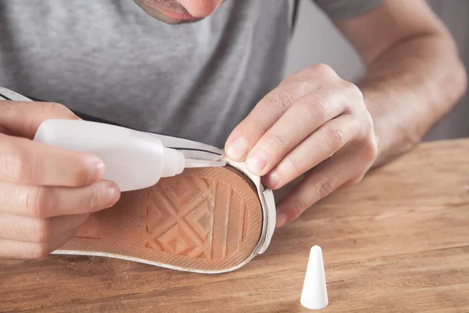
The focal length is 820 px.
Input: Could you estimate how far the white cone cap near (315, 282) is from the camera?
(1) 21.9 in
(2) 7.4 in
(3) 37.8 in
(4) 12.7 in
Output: (1)
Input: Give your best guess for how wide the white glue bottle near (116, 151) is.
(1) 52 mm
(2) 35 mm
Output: (2)
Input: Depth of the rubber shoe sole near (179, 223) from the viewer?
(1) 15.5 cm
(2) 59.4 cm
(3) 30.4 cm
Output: (2)
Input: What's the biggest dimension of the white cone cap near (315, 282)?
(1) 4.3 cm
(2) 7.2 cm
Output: (1)
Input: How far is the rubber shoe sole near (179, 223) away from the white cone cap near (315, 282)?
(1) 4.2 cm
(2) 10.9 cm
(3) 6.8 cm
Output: (2)
